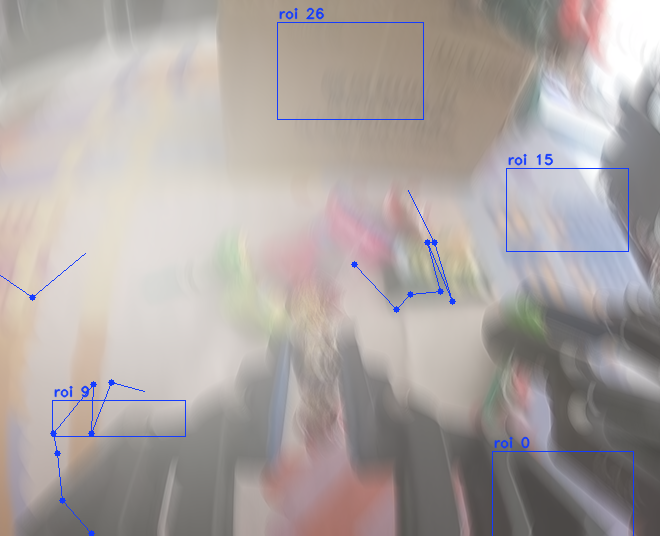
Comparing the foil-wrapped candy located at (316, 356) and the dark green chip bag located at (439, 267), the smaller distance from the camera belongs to the foil-wrapped candy.
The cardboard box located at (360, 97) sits 19.6 centimeters from the camera.
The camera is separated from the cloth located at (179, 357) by 17.0 centimeters.
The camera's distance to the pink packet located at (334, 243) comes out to 20.2 centimeters.
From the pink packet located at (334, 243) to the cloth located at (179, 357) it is 11.8 centimeters.
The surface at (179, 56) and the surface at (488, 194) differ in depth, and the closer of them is the surface at (488, 194).
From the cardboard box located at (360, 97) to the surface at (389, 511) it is 25.7 centimeters.
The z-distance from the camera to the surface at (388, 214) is 23.4 centimeters.
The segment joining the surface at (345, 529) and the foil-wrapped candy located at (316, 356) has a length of 11.4 centimeters.
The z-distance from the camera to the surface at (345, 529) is 13.1 centimeters.
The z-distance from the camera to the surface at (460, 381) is 18.7 centimeters.
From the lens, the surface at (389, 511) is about 14.0 centimeters away.
